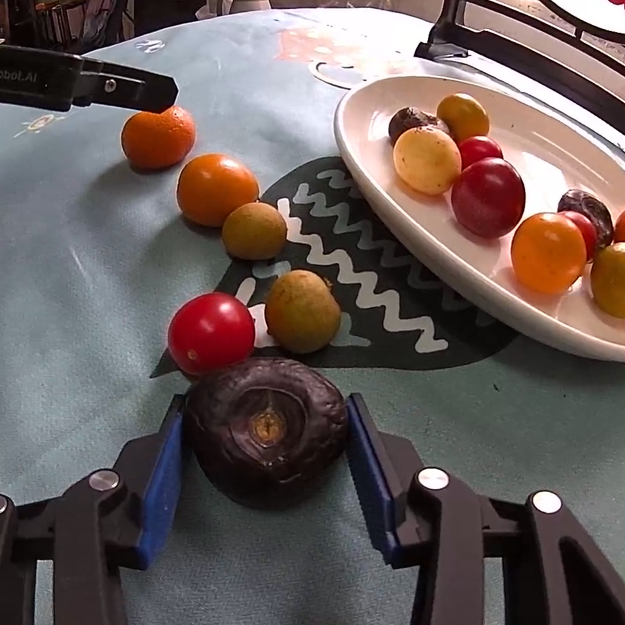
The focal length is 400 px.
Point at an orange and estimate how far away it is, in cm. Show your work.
Position in the image: (216, 188)
Edge pixels: (180, 212), (243, 165)
Apparent size = √((243 - 180)² + (212 - 165)²) = 79 px
Real size ≈ 3.6 cm
Distance from the camera = focal length · real size / apparent size = 400 · 3.6 / 79 = 18.2 cm
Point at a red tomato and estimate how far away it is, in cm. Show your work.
Position in the image: (212, 333)
Edge pixels: (167, 348), (252, 317)
Apparent size = √((252 - 167)² + (348 - 317)²) = 90 px
Real size ≈ 3.0 cm
Distance from the camera = focal length · real size / apparent size = 400 · 3.0 / 90 = 13.3 cm
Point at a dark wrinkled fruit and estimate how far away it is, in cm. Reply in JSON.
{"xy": [268, 436], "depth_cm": 10.3}
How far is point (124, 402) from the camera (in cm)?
13.0
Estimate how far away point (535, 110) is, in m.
0.25
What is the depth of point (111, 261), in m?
0.17
